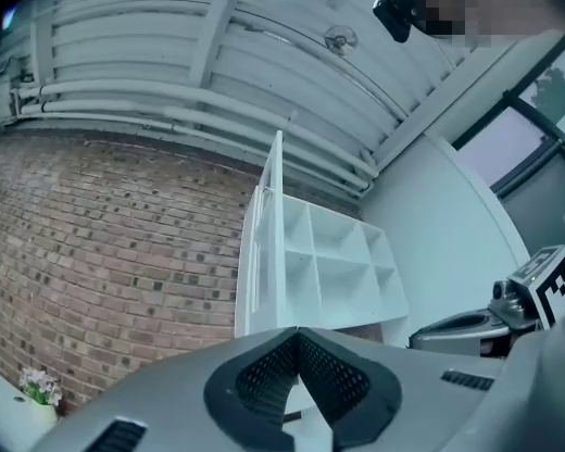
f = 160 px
Can you see whether the surface at column 163, row 339 or the surface at column 431, row 192 is farther from the camera?
Answer: surface at column 431, row 192
What depth would a depth sensor at the camera report for the surface at column 339, row 129 in metres? Number only.
Answer: 1.49
Could you estimate how far the surface at column 214, row 340 is from the camera in metres? Number only.
Answer: 0.62
Can you tell if the surface at column 267, row 139 is more than 2 m away from the camera?
Answer: No.
